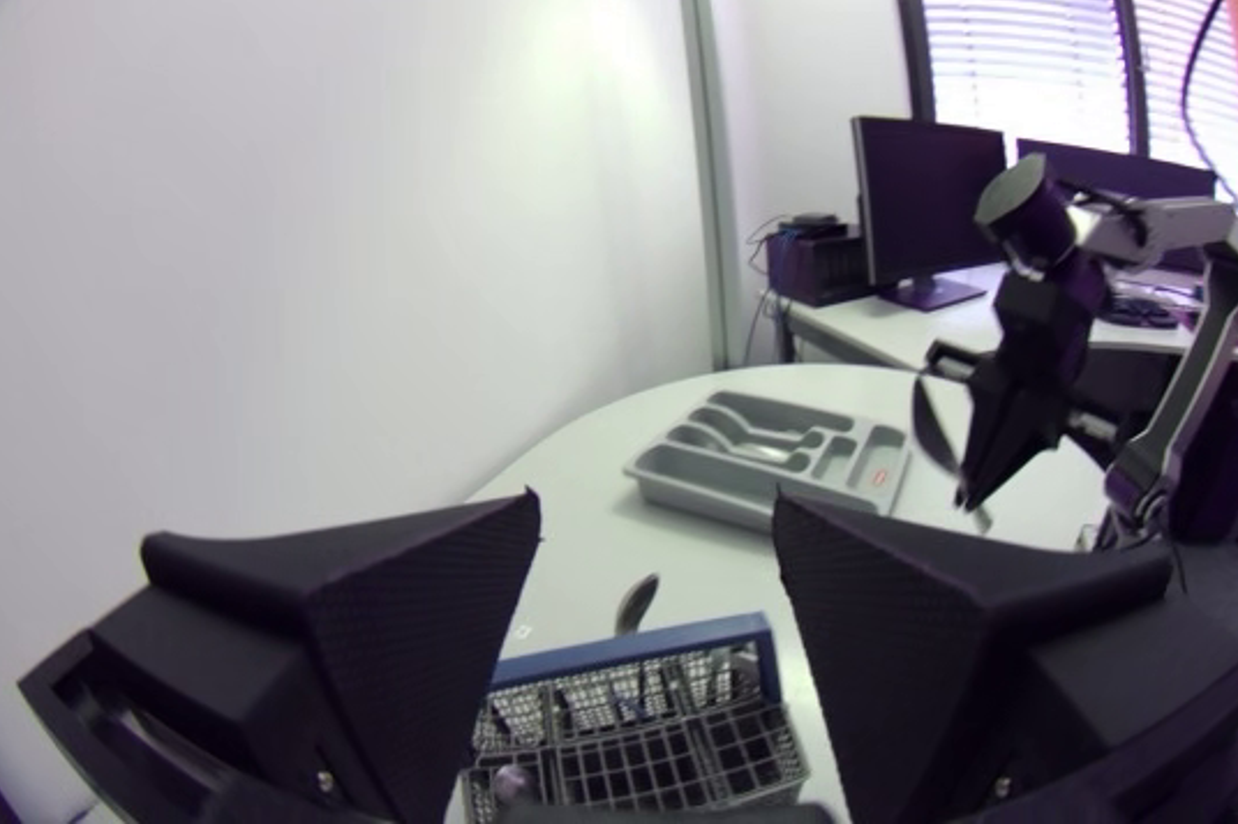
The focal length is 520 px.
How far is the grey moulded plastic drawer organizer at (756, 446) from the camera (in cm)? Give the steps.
Real size ≈ 35.6 cm
Edge pixels: (656, 441), (894, 491)
Size in pixels = sqrt((894 - 656)^2 + (491 - 441)^2) = 243 px
Depth = focal length * real size / size in pixels = 520 * 35.6 / 243 = 76.2 cm
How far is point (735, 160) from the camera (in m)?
1.728
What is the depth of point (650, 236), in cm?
125.1
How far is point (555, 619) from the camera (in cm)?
54.0
